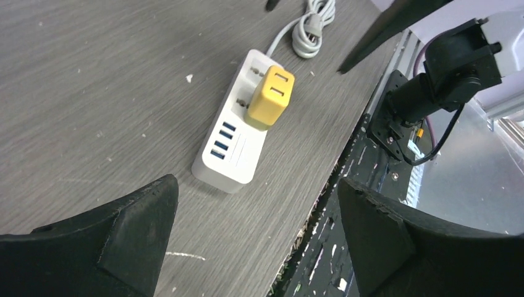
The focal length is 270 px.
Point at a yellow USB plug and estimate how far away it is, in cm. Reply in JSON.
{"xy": [272, 95], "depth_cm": 21.9}
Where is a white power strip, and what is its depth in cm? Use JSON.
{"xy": [224, 164], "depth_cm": 22.5}
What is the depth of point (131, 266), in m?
0.095
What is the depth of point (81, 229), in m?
0.074
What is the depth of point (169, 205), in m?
0.135
